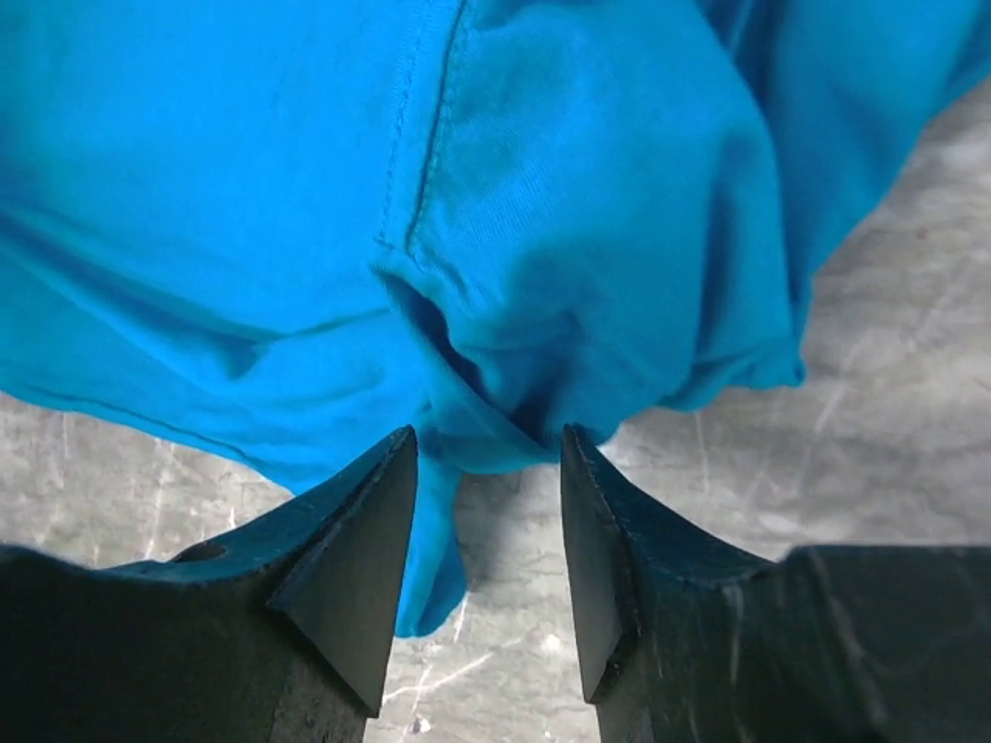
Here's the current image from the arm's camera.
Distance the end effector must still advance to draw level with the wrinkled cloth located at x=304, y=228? The wrinkled cloth located at x=304, y=228 is 9.4 centimetres ahead.
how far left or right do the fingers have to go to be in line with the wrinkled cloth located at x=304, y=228 6.8 centimetres to the left.
